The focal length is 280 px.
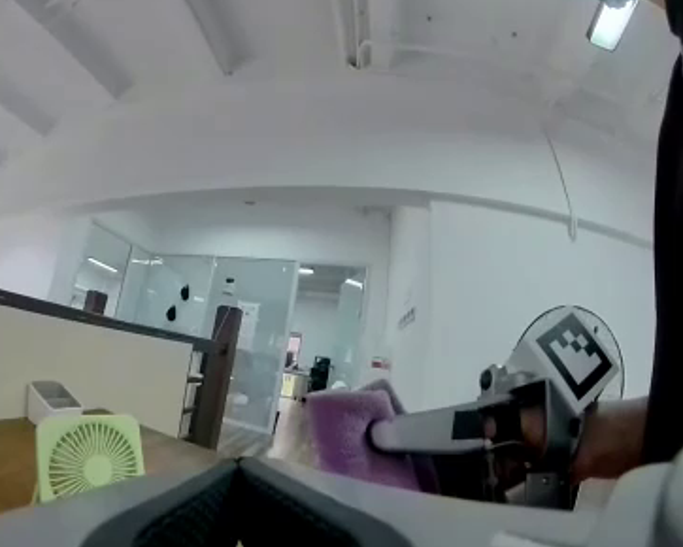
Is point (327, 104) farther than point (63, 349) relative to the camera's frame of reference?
Yes

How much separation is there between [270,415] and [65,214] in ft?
12.019

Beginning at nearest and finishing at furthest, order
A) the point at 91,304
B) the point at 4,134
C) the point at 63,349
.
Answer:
the point at 63,349 → the point at 91,304 → the point at 4,134

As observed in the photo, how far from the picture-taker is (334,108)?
7.616 ft

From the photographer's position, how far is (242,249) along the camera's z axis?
3987mm

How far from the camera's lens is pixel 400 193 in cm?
203.5

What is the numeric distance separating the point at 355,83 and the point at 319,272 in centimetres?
250.1

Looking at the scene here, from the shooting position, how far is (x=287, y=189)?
2.086 metres

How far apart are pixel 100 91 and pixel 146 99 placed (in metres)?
0.625

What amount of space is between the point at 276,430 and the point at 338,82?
13.194ft

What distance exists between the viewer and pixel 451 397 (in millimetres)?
1592

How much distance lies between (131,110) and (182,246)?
213.0 cm

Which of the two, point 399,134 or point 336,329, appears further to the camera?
point 336,329

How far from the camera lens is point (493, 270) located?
1861 mm

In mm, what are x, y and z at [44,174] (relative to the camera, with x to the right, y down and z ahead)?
(-3593, -1520, 2315)

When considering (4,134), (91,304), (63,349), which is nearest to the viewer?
(63,349)

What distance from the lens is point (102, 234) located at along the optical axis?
3195mm

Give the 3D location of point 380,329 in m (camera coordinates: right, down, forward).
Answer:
(0.487, 0.667, 3.570)

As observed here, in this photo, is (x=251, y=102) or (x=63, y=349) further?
(x=251, y=102)

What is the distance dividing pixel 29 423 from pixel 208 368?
128.6cm

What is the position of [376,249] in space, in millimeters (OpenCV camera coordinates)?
(466, -315, 3977)

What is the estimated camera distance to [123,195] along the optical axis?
211.6 cm

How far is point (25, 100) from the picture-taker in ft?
6.358
